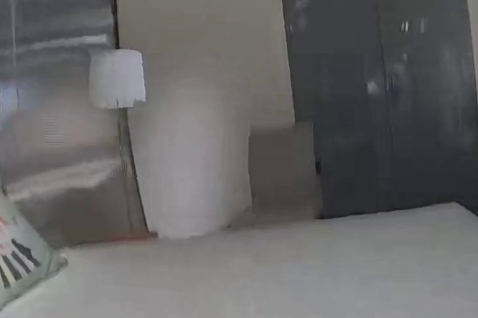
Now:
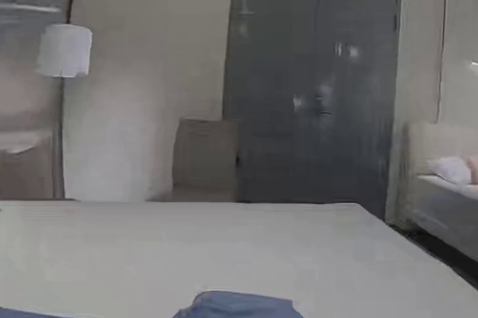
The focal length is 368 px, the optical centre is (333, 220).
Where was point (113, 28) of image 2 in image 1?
[165, 47]
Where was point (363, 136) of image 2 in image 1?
[448, 115]
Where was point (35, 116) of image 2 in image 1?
[103, 146]
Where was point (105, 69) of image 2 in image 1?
[166, 88]
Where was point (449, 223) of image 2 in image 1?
out of view
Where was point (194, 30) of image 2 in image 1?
[249, 32]
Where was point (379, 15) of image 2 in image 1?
out of view
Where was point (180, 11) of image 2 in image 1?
[230, 16]
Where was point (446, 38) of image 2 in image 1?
out of view
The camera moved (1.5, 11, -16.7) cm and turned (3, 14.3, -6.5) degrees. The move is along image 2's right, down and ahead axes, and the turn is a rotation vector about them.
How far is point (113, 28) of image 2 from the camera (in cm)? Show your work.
Match in image 1: (165, 47)
Lens distortion: too large to triangulate
Estimated depth ≈ 234.2 cm
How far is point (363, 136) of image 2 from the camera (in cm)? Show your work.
Match in image 1: (448, 115)
Lens distortion: too large to triangulate
Estimated depth ≈ 308.6 cm
